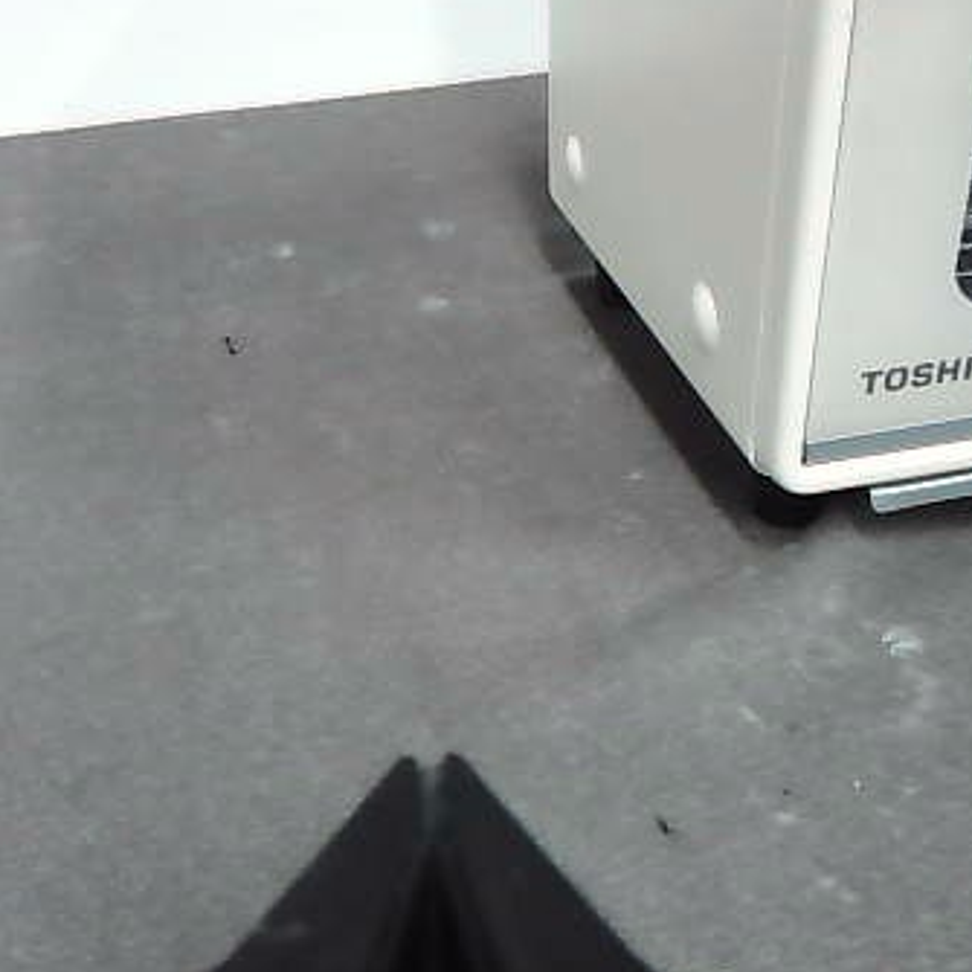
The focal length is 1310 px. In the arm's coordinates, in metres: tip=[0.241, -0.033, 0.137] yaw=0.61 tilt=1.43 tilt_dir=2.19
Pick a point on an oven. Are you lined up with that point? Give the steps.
Oven: at (761, 123)
Where the gripper would land, going straight down: below the picture
Gap right in the picture ≈ 0.074 m
Gap up in the picture ≈ 0.205 m
Picture right, in the arm's axes = (cos(yaw), sin(yaw)) = (cos(0.61), sin(0.61)) = (0.820, 0.573)
Picture up, in the arm's axes = (-sin(yaw), cos(yaw)) = (-0.573, 0.820)
Move = gap right × picture right + gap up × picture up = 0.074 × (0.820, 0.573) + 0.205 × (-0.573, 0.820) = (-0.057, 0.211) m
Goal = tip + move = (0.241, -0.033) + (-0.057, 0.211) = (0.184, 0.178) m
Length of the move = √((-0.057)² + 0.211²) = 0.219 m
Lined up (within 0.02 m)? 0.219 ≥ 0.02, so no
